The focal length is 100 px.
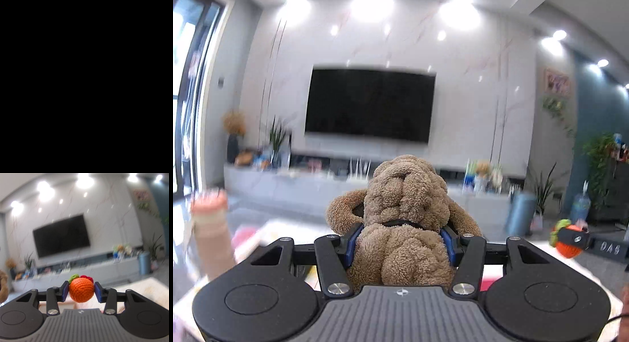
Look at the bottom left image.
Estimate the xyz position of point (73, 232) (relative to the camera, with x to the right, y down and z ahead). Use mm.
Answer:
(-202, -472, 1811)

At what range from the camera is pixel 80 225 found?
1.778m

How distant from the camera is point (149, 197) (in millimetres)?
1631

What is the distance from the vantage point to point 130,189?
1.657 metres

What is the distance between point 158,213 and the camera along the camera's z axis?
1.674 meters

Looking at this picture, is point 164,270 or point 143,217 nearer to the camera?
point 164,270

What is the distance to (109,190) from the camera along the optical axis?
5.595 ft

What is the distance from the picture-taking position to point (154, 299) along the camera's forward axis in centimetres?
39.4

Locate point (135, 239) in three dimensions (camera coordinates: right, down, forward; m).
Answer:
(1.093, -0.380, 1.839)

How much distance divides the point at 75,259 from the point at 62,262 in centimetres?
27.3

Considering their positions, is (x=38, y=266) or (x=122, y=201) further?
(x=38, y=266)

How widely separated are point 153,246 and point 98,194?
1576 millimetres

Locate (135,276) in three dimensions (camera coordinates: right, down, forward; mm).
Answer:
(920, 342, 1554)

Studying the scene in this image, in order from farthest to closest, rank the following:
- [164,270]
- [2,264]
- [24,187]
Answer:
[2,264] → [24,187] → [164,270]

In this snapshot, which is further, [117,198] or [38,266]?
[38,266]

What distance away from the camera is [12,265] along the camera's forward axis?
197.5 cm

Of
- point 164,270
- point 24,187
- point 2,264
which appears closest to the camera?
point 164,270

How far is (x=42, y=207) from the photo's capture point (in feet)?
6.099

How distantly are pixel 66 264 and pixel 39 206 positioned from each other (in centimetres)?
149.2

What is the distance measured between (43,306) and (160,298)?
64.6 centimetres

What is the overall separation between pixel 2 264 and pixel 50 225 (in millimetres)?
1666

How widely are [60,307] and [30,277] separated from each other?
74.73 inches

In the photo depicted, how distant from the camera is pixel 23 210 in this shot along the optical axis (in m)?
1.892
